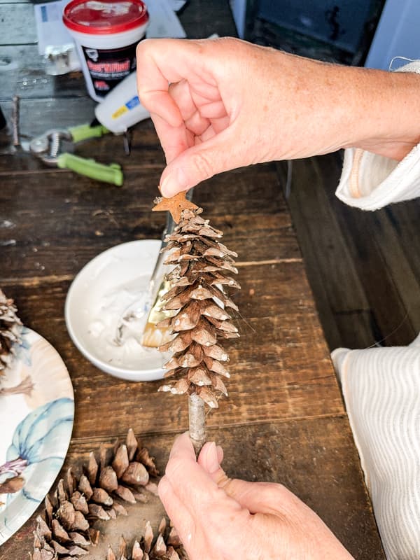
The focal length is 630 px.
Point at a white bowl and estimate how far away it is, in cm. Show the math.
Pixel: (108, 308)
Edge pixels: (113, 248), (116, 376)
Size in pixels = √((116 - 113)² + (376 - 248)²) = 128 px
Physical size ≈ 11.1 cm
Depth = focal length · physical size / size in pixels = 630 · 11.1 / 128 = 54.6 cm
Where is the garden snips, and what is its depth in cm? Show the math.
Pixel: (64, 157)
Edge pixels: (37, 136), (122, 173)
Size in pixels = √((122 - 37)² + (173 - 136)²) = 93 px
Physical size ≈ 9.9 cm
Depth = focal length · physical size / size in pixels = 630 · 9.9 / 93 = 67.1 cm
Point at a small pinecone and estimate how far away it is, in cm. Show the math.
Pixel: (199, 309)
Edge pixels: (199, 208), (208, 405)
Size in pixels = √((208 - 199)² + (405 - 208)²) = 197 px
Physical size ≈ 12.7 cm
Depth = focal length · physical size / size in pixels = 630 · 12.7 / 197 = 40.6 cm
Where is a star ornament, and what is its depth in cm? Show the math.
Pixel: (173, 205)
Edge pixels: (152, 208), (196, 205)
Size in pixels = √((196 - 152)² + (208 - 205)²) = 44 px
Physical size ≈ 3.2 cm
Depth = focal length · physical size / size in pixels = 630 · 3.2 / 44 = 45.8 cm
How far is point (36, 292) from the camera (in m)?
0.56
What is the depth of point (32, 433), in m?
0.47
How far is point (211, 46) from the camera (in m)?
0.42
